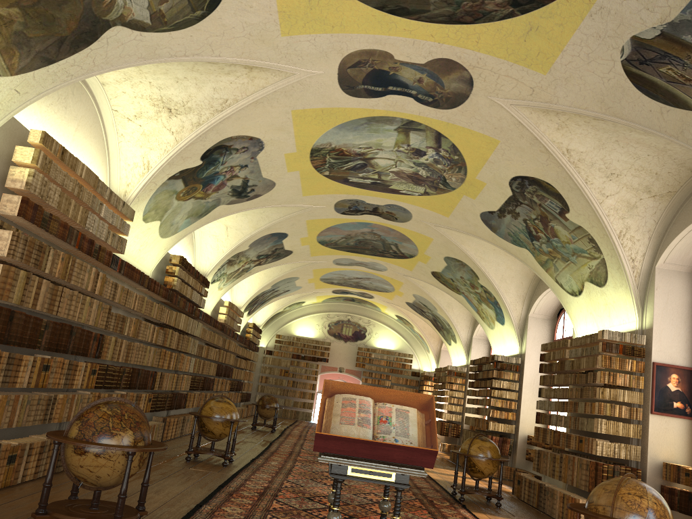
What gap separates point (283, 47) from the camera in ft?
32.1

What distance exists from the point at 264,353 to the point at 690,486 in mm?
28059

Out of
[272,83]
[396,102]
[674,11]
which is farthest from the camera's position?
[396,102]

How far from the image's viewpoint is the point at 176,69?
407 inches

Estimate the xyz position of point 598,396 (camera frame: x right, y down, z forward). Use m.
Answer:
(4.91, 2.43, 11.65)

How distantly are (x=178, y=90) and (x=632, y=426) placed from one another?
10632 mm

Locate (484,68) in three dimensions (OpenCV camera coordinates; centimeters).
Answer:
(229, -335, 990)

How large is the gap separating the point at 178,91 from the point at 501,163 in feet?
22.0

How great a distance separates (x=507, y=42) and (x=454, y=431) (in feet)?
67.6

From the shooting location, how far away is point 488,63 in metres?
9.75

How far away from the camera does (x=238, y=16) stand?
880 cm

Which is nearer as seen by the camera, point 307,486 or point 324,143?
point 307,486

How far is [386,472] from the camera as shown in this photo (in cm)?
620

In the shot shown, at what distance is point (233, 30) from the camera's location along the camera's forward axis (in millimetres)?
9098

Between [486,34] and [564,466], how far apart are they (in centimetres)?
899

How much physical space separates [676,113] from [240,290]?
21431 mm

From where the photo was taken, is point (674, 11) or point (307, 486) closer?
point (674, 11)

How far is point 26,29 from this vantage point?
284 inches

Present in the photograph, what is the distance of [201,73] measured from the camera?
1050 centimetres

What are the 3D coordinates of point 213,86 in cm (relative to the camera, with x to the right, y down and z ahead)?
(-242, -336, 1091)

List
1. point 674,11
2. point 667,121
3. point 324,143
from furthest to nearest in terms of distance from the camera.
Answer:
point 324,143, point 667,121, point 674,11

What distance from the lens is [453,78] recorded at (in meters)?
10.4

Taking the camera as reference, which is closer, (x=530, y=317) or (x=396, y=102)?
(x=396, y=102)
